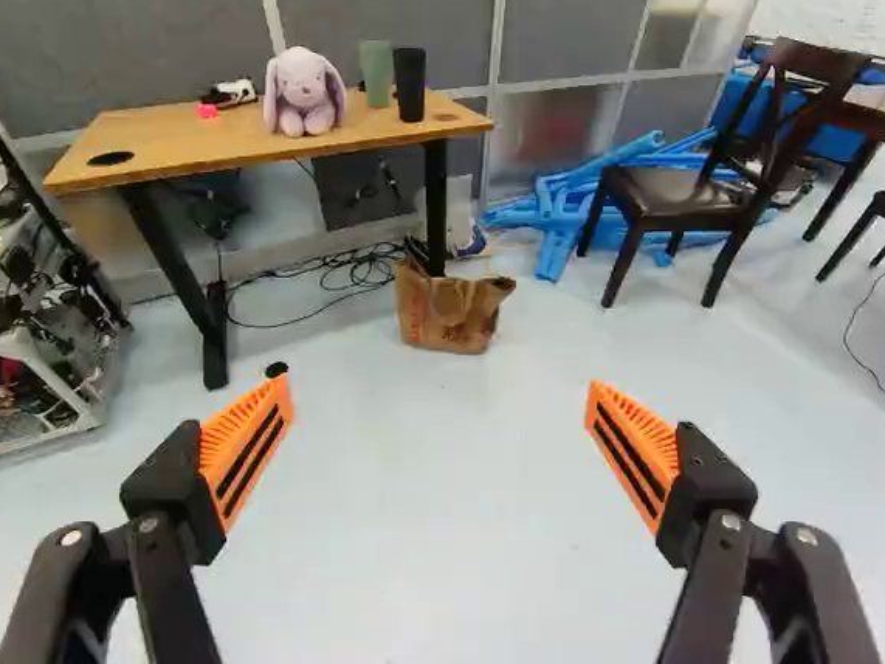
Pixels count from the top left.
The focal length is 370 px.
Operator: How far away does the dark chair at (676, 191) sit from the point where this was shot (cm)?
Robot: Depth: 137 cm.
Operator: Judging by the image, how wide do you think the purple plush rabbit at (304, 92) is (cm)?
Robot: Just about 19 cm.
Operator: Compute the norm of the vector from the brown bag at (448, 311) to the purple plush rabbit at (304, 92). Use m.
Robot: About 0.72 m, straight-line.
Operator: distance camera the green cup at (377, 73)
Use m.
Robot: The green cup at (377, 73) sits about 1.08 m away.
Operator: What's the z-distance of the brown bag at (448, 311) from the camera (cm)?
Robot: The camera is 123 cm from the brown bag at (448, 311).
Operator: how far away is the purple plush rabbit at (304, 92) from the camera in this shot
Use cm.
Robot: Somewhere near 87 cm.
